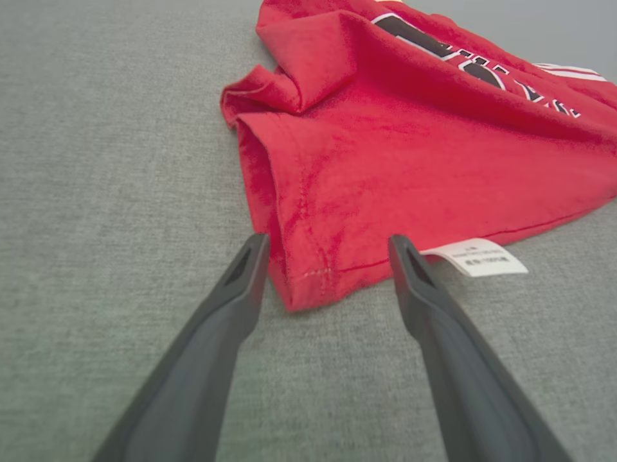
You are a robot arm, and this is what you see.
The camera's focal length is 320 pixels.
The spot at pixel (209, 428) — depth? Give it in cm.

Estimated at 6.5 centimeters.

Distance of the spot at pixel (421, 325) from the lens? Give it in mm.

It's about 75 millimeters away.

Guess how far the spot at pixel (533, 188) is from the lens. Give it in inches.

Roughly 6.3 inches.

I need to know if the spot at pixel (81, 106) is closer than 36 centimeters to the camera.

yes

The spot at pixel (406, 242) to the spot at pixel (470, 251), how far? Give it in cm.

Around 3.2 centimeters.

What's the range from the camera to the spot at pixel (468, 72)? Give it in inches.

7.7 inches, roughly.

